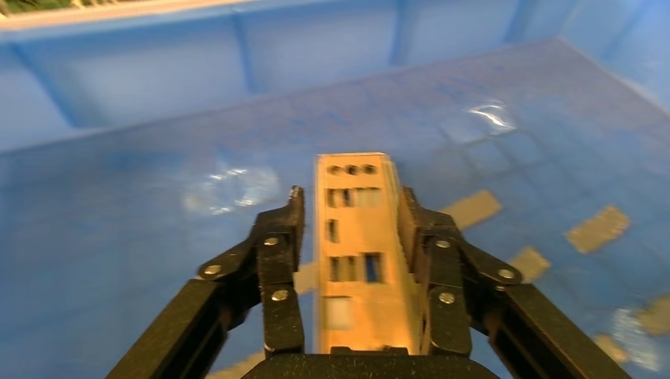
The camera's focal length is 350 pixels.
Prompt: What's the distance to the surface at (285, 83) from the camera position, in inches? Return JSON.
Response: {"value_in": 10.9}

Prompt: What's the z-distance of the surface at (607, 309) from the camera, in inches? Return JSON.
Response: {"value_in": 7.0}

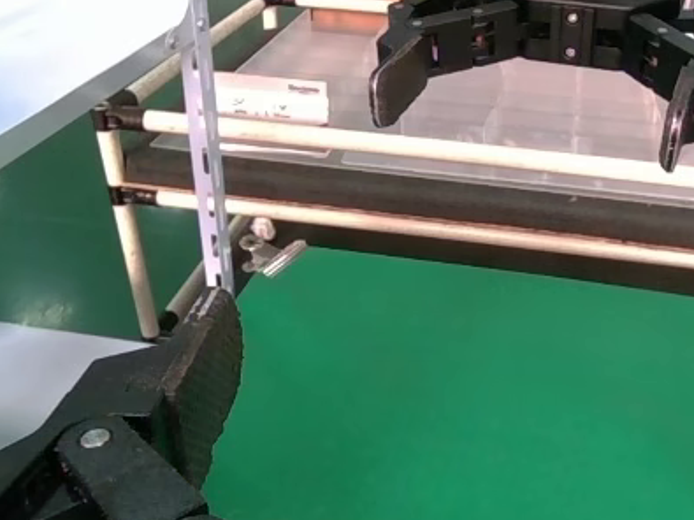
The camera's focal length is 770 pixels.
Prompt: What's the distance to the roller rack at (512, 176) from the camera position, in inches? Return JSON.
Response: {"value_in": 39.4}

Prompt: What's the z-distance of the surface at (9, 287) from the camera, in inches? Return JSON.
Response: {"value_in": 84.8}

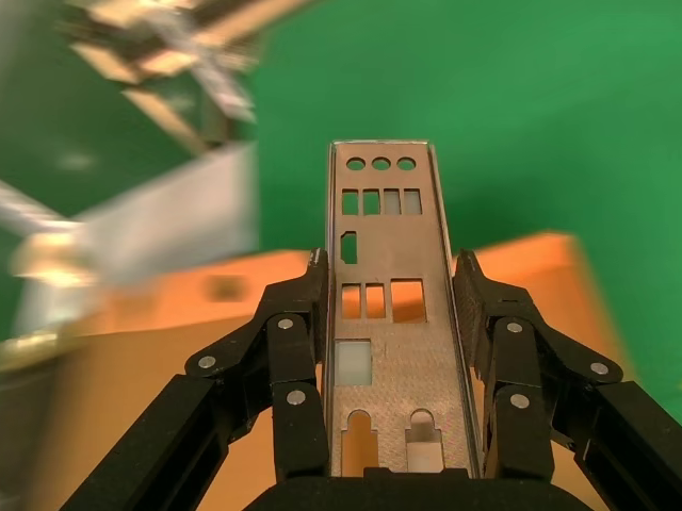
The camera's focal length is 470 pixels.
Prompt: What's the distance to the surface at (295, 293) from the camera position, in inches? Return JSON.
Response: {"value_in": 5.4}

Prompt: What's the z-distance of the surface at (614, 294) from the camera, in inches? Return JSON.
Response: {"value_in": 12.4}

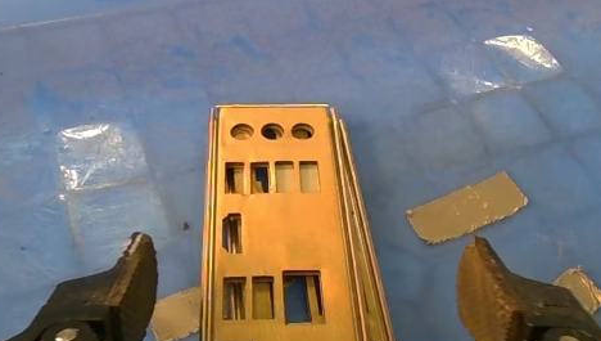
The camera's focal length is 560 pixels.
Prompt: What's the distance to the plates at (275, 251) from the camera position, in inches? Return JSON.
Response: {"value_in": 6.7}

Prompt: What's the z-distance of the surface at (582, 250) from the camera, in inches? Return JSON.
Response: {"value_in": 7.6}

